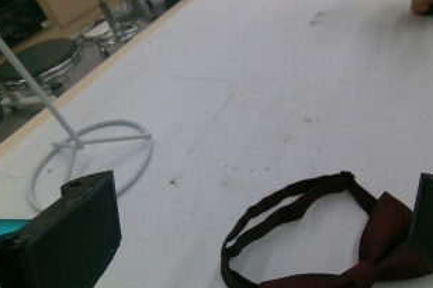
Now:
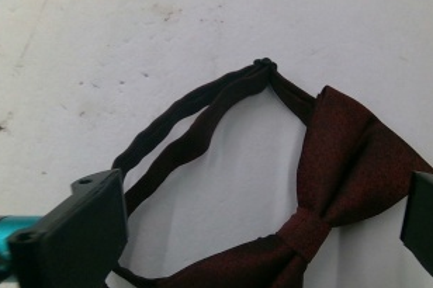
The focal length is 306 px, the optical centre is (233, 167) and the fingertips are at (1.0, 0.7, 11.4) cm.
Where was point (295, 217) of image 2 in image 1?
[356, 265]
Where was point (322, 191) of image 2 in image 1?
[376, 250]
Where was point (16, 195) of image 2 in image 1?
[173, 222]
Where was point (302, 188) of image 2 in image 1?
[362, 249]
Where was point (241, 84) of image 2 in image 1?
[329, 184]
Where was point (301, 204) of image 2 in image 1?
[361, 258]
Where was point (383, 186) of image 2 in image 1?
[418, 259]
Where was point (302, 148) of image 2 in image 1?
[365, 227]
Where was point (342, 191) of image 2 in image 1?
[389, 254]
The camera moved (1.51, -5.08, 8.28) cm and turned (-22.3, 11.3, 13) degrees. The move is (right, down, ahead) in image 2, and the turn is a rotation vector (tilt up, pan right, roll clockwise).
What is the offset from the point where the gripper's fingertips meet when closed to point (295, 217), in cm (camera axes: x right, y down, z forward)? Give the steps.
Match in image 1: (356, 265)
Lens distortion: small
Without the rotation = (356, 265) rotated by (22.3, -11.3, -13) degrees = (292, 120)
Parallax in y = 120 - 217 = -97 px
Pixels from centre = 120 - 167 = -47 px
Depth = (focal length * move down - pixels from centre * move ahead) / parallax = (306 * (-5.08) - (-47) * 8.28) / (-97) = (-1554.48 - (-389.16)) / (-97) = -1165.32 / (-97) = 12.0 cm
Right of the camera = (x - centre x) * depth / focal length = (295 - 233) * 12.0 / 306 = 2.4 cm
Down from the camera = (y - centre y) * depth / focal length = (217 - 167) * 12.0 / 306 = 2.0 cm
Offset = (right, down, depth) - fingertips = (2.4, 2.0, 12.0) - (1.0, 0.7, 11.4) = (1.4, 1.3, 0.6) cm
Between the fingers? maybe
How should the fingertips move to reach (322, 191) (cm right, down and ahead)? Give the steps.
Match in image 1: (376, 250)
Lens distortion: small
Without the rotation = (376, 250) rotated by (22.3, -11.3, -13) degrees = (307, 103)
Parallax in y = 103 - 191 = -88 px
Pixels from centre = 103 - 167 = -64 px
Depth = (focal length * move down - pixels from centre * move ahead) / parallax = (306 * (-5.08) - (-64) * 8.28) / (-88) = (-1554.48 - (-529.92)) / (-88) = -1024.56 / (-88) = 11.6 cm
Right of the camera = (x - centre x) * depth / focal length = (322 - 233) * 11.6 / 306 = 3.4 cm
Down from the camera = (y - centre y) * depth / focal length = (191 - 167) * 11.6 / 306 = 0.9 cm
Offset = (right, down, depth) - fingertips = (3.4, 0.9, 11.6) - (1.0, 0.7, 11.4) = (2.4, 0.2, 0.2) cm
Between the fingers? maybe
